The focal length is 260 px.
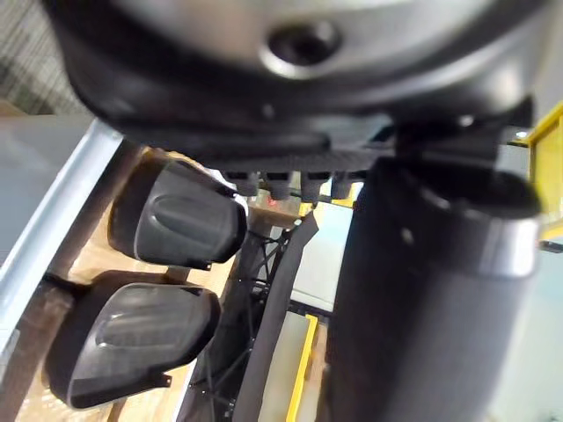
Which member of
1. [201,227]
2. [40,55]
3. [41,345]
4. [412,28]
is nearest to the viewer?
[412,28]

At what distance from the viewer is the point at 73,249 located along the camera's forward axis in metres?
0.291

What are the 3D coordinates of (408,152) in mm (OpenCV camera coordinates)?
(22, -14, 52)

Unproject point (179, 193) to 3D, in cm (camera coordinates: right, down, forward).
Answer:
(-17.5, -5.0, 40.1)

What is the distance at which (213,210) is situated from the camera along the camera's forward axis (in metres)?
0.499

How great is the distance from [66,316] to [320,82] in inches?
14.97

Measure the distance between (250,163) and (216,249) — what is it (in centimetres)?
49.1

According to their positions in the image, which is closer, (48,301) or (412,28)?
(412,28)

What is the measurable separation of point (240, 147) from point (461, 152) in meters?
0.044

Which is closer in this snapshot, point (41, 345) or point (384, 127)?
point (384, 127)

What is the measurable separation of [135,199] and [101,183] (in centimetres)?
3.8

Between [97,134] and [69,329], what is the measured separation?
216 mm

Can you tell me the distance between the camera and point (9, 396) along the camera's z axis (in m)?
0.276

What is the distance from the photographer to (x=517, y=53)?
40mm

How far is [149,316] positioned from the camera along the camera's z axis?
403 mm

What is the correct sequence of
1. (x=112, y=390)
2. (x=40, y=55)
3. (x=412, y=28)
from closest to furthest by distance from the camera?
(x=412, y=28) < (x=112, y=390) < (x=40, y=55)

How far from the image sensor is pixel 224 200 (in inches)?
20.58

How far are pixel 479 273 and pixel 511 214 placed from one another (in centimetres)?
1.1

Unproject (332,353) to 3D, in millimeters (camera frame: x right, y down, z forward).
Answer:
(10, 33, 68)

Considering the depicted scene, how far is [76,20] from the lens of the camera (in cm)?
4.0

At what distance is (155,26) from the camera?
0.040 metres

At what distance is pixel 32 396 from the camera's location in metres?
0.287
